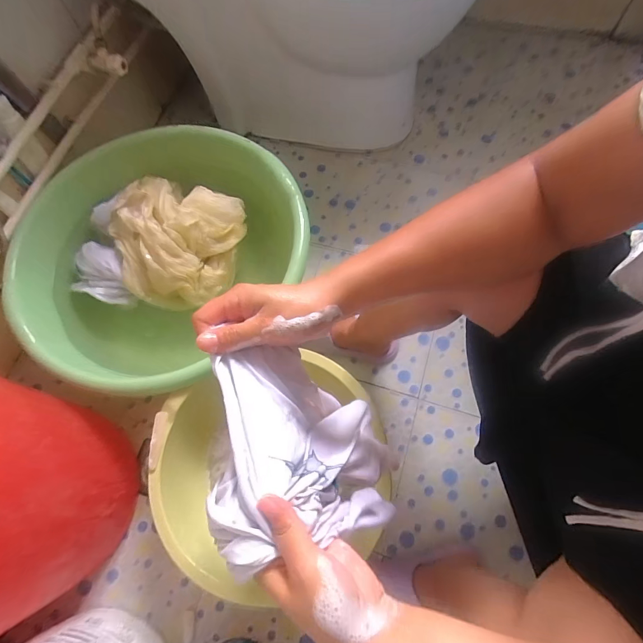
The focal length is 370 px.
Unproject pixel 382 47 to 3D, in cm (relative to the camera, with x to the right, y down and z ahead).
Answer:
(12.4, -55.1, 74.6)

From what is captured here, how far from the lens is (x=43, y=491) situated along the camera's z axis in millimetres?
475

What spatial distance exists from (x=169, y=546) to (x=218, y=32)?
102.7 cm

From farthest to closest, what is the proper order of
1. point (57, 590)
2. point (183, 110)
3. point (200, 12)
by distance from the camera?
point (183, 110) → point (200, 12) → point (57, 590)

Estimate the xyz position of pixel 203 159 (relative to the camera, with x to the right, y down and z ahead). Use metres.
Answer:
(-0.260, -0.358, 0.815)

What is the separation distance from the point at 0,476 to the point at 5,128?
0.66 metres

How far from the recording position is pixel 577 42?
1047 mm

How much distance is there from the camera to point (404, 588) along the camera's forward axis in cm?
62.7

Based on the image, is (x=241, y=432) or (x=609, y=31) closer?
(x=241, y=432)

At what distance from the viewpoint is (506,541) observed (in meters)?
0.67

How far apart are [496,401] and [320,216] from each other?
0.64 meters

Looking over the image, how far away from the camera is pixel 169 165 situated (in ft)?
2.77

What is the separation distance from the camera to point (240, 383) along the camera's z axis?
28.2cm

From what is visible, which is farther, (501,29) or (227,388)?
(501,29)

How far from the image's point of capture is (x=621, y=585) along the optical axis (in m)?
0.34

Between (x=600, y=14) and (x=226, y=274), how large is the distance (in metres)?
1.25

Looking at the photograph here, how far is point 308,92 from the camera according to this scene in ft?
2.90

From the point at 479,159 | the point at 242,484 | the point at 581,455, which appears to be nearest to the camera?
the point at 242,484

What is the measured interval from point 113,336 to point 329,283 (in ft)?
2.50

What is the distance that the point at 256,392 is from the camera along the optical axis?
283 mm

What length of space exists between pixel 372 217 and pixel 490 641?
32.74 inches

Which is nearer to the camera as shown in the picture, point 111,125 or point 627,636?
point 627,636

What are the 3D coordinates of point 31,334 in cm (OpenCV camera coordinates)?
(-50.3, 2.3, 63.6)
